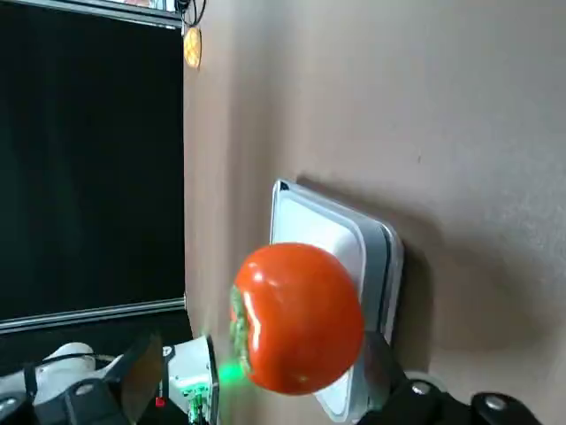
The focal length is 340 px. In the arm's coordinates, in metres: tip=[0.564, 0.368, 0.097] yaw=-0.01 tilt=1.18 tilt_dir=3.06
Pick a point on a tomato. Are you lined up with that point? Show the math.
Tomato: pixel (297, 316)
Going straight down, the gripper lands at: (298, 328)
Gap right in the image ≈ 0.000 m
Gap up in the image ≈ 0.005 m
Image right, in the arm's axes = (cos(yaw), sin(yaw)) = (cos(-0.01), sin(-0.01)) = (1.000, -0.010)
Image up, in the arm's axes = (-sin(yaw), cos(yaw)) = (0.010, 1.000)
Move = gap right · image right + gap up · image up = 0.000 · (1.000, -0.010) + 0.005 · (0.010, 1.000) = (0.000, 0.005) m
Goal = tip + move = (0.564, 0.368) + (0.000, 0.005) = (0.564, 0.373) m
Distance to move = √(0.000² + 0.005²) = 0.005 m
Lined up (within 0.02 m)? 0.005 < 0.02, so yes
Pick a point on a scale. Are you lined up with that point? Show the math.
Scale: pixel (340, 235)
Going straight down, the gripper lands at: (298, 328)
Gap right in the image ≈ -0.041 m (measured parallel to the ground, though from here the point appears right of the landing spot)
Gap up in the image ≈ 0.038 m
Image right, in the arm's axes = (cos(yaw), sin(yaw)) = (cos(-0.01), sin(-0.01)) = (1.000, -0.010)
Image up, in the arm's axes = (-sin(yaw), cos(yaw)) = (0.010, 1.000)
Move = gap right · image right + gap up · image up = -0.041 · (1.000, -0.010) + 0.038 · (0.010, 1.000) = (-0.041, 0.038) m
Goal = tip + move = (0.564, 0.368) + (-0.041, 0.038) = (0.523, 0.406) m
Distance to move = √((-0.041)² + 0.038²) = 0.056 m
Lined up (within 0.02 m)? 0.056 ≥ 0.02, so no
